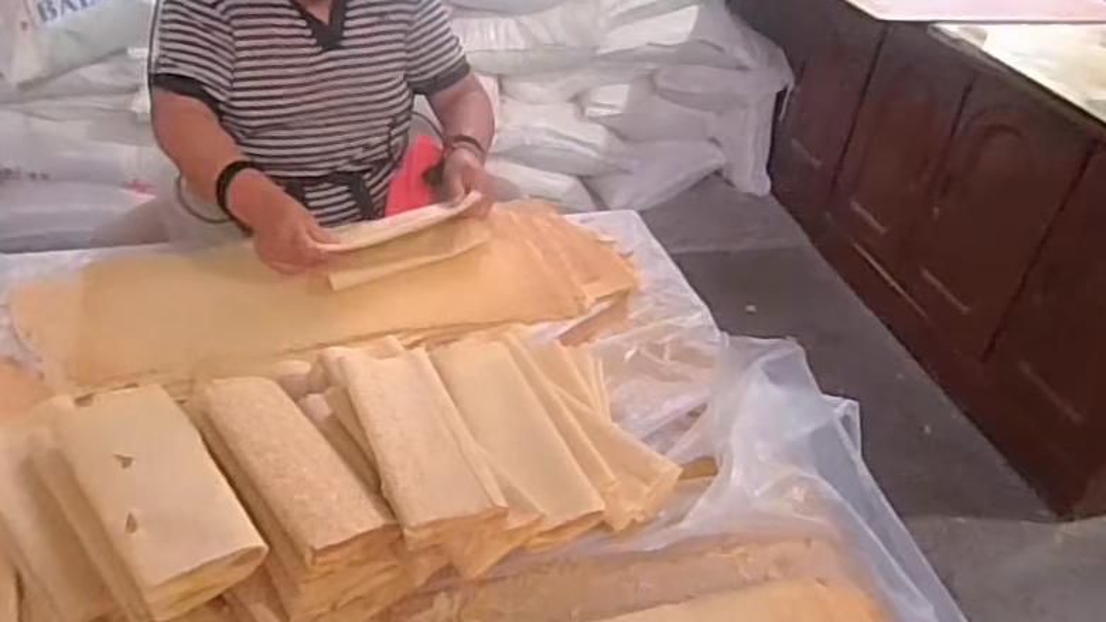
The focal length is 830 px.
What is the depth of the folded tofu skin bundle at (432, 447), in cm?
83.6
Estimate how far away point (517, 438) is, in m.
0.875
